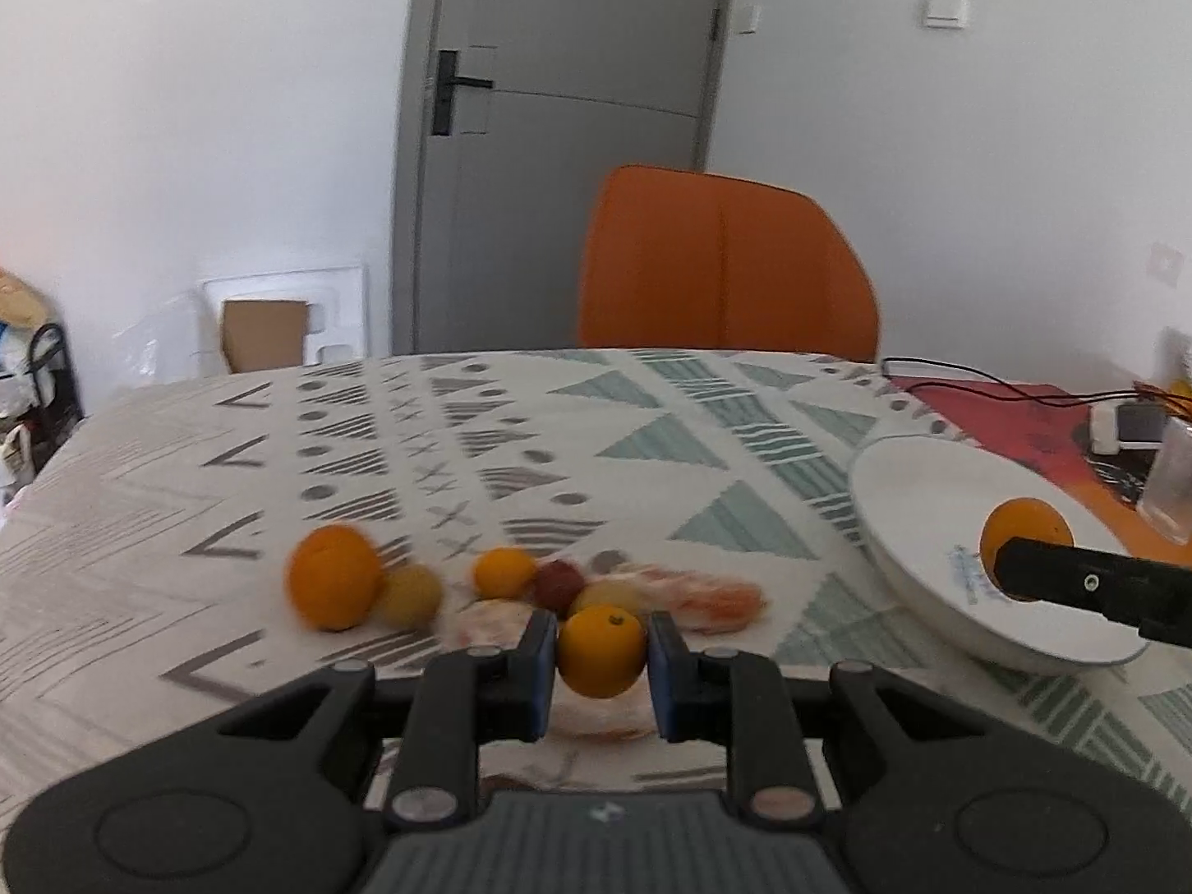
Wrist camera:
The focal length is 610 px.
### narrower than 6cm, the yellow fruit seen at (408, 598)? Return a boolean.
True

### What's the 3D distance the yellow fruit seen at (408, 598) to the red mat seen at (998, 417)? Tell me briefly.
approx 61.1cm

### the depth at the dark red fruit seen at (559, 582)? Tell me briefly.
Close to 24.4cm.

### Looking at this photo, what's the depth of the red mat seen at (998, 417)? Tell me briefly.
The depth is 55.8cm.

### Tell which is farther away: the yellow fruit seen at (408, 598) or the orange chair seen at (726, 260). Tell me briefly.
The orange chair, by depth.

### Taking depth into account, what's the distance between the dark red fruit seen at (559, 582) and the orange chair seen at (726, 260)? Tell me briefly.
Estimated: 69.0cm.

